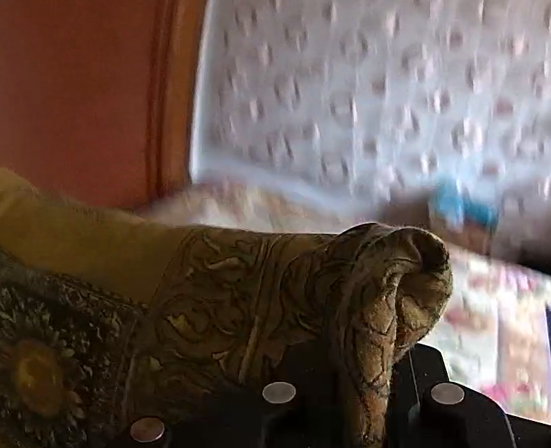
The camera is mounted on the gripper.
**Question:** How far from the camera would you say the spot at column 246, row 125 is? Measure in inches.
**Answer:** 94.8 inches

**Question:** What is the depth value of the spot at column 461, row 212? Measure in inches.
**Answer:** 75.2 inches

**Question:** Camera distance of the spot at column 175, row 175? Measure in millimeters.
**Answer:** 1665 millimeters

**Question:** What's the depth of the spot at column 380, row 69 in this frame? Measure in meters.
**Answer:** 1.982 meters

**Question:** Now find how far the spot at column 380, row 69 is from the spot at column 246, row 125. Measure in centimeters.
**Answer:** 81.6 centimeters

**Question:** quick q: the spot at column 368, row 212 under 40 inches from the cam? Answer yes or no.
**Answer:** no

